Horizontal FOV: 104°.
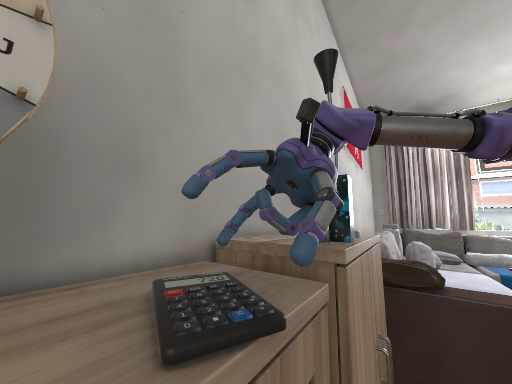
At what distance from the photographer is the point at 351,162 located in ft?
7.464

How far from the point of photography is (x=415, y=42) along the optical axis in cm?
207.2

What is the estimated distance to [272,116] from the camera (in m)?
0.838

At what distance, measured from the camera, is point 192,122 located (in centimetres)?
49.9

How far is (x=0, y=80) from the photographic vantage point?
0.178 metres

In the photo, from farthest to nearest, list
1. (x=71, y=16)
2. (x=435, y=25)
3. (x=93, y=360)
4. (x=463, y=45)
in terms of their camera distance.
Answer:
(x=463, y=45) > (x=435, y=25) > (x=71, y=16) > (x=93, y=360)

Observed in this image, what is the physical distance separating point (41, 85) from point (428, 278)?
50.10 inches

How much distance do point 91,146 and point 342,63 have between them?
272.2cm

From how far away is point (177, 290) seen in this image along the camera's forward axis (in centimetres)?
20.9

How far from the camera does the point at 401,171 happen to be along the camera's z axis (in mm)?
3503

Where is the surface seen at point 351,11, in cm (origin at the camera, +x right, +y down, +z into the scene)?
(85.1, -160.9, 178.2)

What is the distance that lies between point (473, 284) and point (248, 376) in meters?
2.413

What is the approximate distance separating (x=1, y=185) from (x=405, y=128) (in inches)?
23.16

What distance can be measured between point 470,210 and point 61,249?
14.377ft

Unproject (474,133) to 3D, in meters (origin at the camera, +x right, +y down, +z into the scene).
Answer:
(0.350, -0.094, 0.321)

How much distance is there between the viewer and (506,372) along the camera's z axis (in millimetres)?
707

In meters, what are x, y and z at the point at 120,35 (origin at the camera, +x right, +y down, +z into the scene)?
(-0.256, -0.295, 0.377)

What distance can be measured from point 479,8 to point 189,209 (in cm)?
295.0

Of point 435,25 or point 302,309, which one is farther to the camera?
point 435,25

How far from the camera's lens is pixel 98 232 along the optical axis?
0.327 m

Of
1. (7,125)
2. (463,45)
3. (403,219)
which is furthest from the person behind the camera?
(403,219)

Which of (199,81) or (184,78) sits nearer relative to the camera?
(184,78)

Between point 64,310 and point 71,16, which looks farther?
point 71,16
